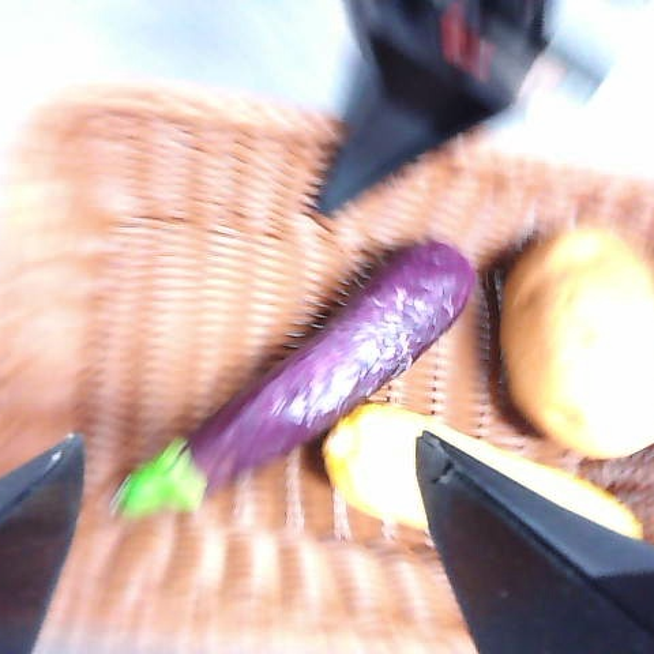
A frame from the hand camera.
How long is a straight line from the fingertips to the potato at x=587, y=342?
~6.5 in
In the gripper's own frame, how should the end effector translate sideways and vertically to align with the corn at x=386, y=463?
right: 2.0 in / down: 2.4 in
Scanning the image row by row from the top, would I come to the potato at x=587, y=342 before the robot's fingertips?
yes
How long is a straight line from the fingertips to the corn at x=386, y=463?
~4.7 in
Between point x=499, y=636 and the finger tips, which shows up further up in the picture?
the finger tips
